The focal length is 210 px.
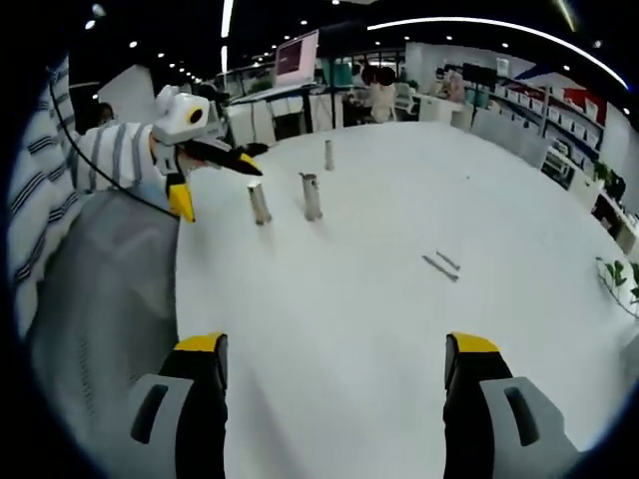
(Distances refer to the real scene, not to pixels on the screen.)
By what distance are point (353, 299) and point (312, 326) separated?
0.163ft

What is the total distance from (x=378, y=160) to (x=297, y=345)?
1.399 ft

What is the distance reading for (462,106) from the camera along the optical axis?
2601 millimetres

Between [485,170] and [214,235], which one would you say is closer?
[214,235]

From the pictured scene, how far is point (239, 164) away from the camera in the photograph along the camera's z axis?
29.3 centimetres

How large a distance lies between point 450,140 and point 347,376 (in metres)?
0.825

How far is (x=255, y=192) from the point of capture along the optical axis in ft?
0.858

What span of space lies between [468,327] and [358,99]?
2.509 metres

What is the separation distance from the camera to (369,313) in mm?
193

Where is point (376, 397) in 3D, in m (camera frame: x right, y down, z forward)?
(0.038, 0.125, 0.135)

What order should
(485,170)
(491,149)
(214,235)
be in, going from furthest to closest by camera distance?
(491,149)
(485,170)
(214,235)

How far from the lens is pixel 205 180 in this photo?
1.478ft

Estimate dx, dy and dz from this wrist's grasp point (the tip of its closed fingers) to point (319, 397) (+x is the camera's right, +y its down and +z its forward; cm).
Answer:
(-1.3, 6.3, 1.2)

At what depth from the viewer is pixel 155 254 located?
23.9cm

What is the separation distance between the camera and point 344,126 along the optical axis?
219.0cm

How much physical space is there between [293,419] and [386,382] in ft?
0.273

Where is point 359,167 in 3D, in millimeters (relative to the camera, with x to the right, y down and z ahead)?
(64, -163, 428)

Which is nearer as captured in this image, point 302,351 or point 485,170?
point 302,351

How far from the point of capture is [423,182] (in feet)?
1.234

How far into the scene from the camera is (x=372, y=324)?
18.4 cm

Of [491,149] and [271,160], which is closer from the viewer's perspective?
[271,160]

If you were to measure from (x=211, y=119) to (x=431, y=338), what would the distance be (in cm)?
283.7

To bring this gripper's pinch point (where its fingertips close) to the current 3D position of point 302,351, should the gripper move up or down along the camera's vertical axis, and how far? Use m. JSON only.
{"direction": "down", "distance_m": 0.034}

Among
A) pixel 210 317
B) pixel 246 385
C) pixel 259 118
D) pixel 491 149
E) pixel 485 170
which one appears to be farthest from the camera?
pixel 259 118

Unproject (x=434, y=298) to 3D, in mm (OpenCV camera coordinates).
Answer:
(110, 58, 197)

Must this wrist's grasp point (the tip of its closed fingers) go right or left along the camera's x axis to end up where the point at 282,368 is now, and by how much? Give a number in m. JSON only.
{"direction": "left", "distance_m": 0.046}

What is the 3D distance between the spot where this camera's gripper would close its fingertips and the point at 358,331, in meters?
0.062
